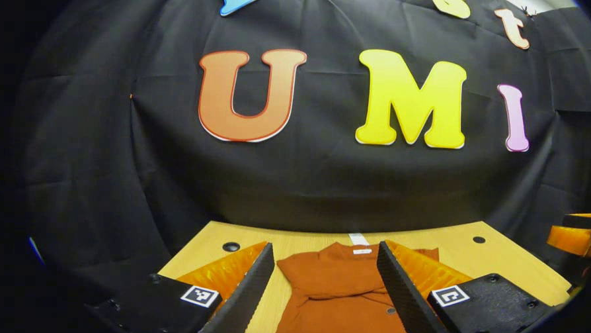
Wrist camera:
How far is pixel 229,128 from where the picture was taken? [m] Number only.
0.577
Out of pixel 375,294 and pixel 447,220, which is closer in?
pixel 375,294
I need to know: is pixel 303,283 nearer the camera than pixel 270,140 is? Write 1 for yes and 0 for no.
1
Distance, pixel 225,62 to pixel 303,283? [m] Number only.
0.680
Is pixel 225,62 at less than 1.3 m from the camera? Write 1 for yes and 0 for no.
1
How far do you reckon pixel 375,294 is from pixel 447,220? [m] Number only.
0.463
